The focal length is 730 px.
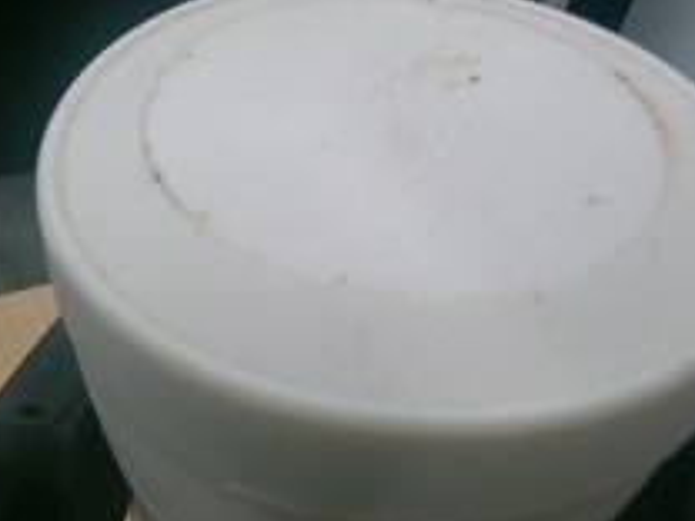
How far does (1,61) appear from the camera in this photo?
1.285 m

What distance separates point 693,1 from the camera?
1.749 metres

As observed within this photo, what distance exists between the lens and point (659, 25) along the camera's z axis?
182.8 cm

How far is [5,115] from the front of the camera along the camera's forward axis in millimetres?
1356

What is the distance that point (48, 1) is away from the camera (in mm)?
1266

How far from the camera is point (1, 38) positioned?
126.1cm

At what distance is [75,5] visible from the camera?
4.239 ft

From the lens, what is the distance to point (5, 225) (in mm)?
1686
